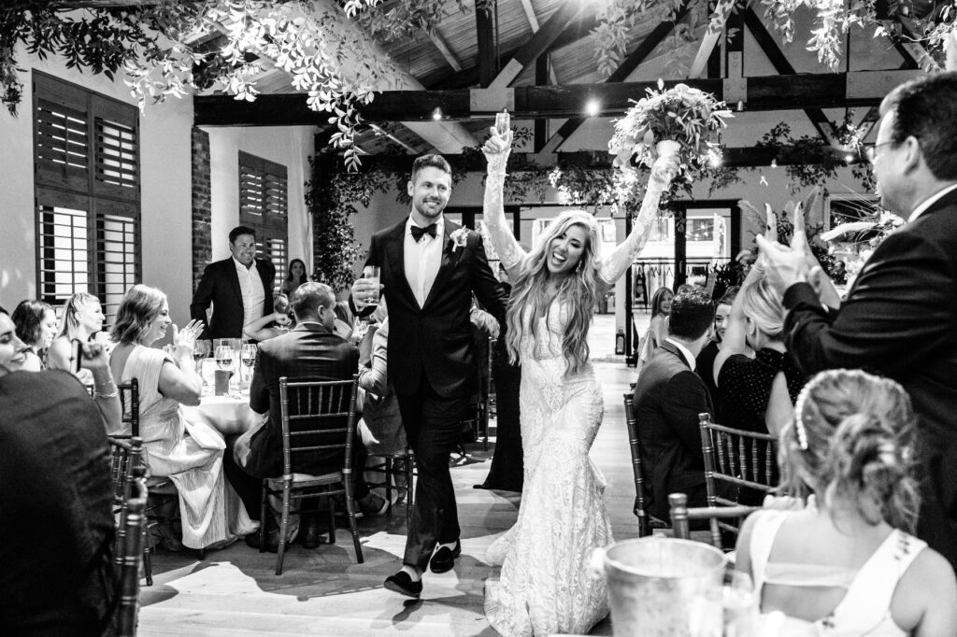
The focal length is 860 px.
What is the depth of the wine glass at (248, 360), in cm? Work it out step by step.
Opposite edges: (249, 342), (244, 382)
True size ≈ 22.4 cm
Size in the image = sqrt((249 - 244)^2 + (382 - 342)^2) = 40 px
Depth = focal length * true size / size in the image = 860 * 22.4 / 40 = 481.6 cm
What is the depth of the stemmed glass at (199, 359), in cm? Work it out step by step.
Opposite edges: (209, 341), (203, 386)
True size ≈ 25.5 cm
Size in the image = sqrt((209 - 203)^2 + (386 - 341)^2) = 45 px
Depth = focal length * true size / size in the image = 860 * 25.5 / 45 = 487.3 cm
